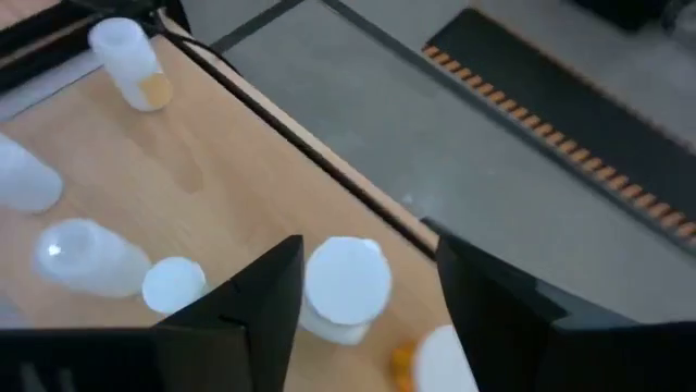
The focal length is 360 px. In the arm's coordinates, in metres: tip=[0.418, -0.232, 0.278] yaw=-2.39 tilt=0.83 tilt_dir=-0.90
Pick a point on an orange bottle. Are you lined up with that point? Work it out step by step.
Orange bottle: at (405, 357)
Spot straight below the gripper: (345, 317)
Gap right in the image ≈ 0.035 m
Gap up in the image ≈ -0.024 m
Image right, in the arm's axes = (cos(yaw), sin(yaw)) = (cos(-2.39), sin(-2.39)) = (-0.731, -0.683)
Image up, in the arm's axes = (-sin(yaw), cos(yaw)) = (0.683, -0.731)
Move = gap right × image right + gap up × image up = 0.035 × (-0.731, -0.683) + (-0.024) × (0.683, -0.731) = (-0.042, -0.006) m
New position = tip + move = (0.418, -0.232) + (-0.042, -0.006) = (0.376, -0.238) m
Distance to move = √((-0.042)² + (-0.006)²) = 0.042 m
Lined up (within 0.02 m)? 0.042 ≥ 0.02, so no
